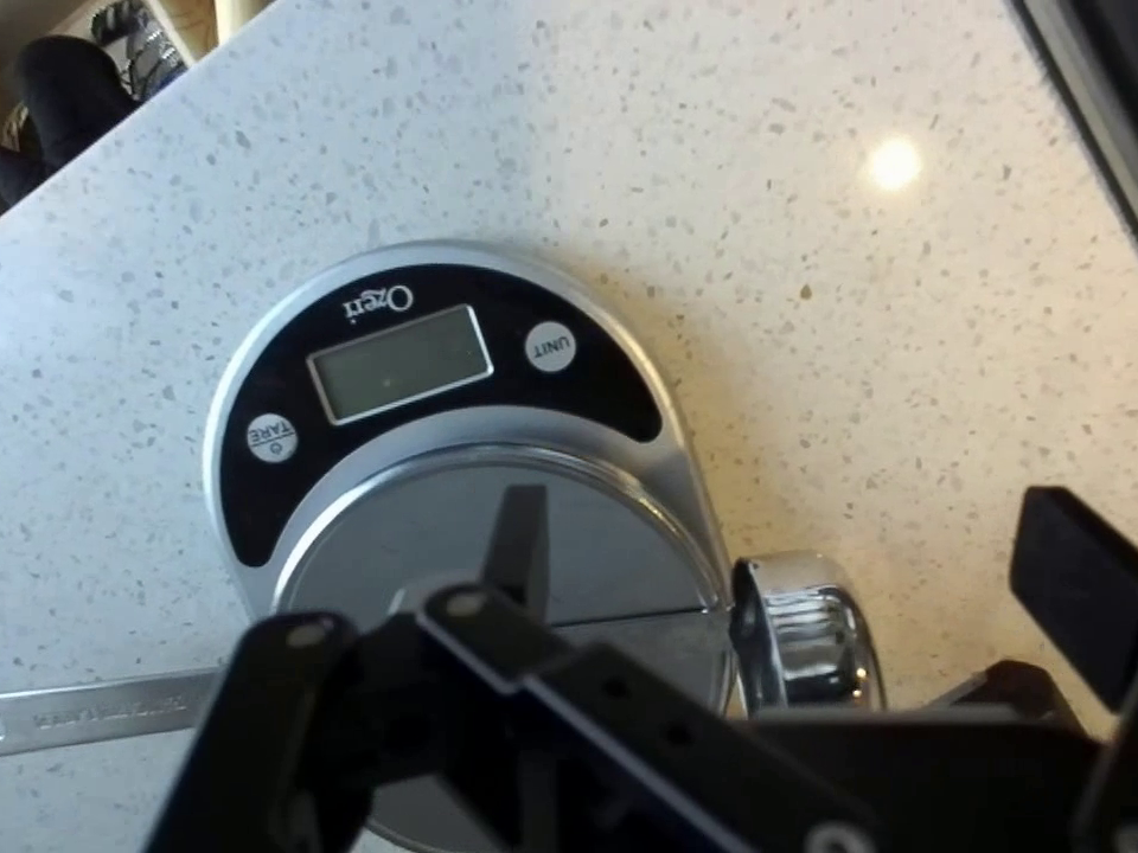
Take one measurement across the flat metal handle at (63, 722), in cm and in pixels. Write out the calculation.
Physical size: about 1.8 cm
Edges: (59, 687), (67, 745)
Apparent size = sqrt((67 - 59)^2 + (745 - 687)^2) = 59 px
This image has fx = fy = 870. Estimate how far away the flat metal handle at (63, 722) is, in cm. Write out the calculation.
Distance from the camera = focal length * physical size / apparent size = 870 * 1.8 / 59 = 26.5 cm
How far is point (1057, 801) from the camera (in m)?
0.084
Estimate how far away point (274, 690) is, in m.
0.098
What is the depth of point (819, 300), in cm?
28.3
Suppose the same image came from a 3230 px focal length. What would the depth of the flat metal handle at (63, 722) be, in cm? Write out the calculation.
Distance from the camera = focal length * physical size / apparent size = 3230 * 1.8 / 59 = 98.5 cm
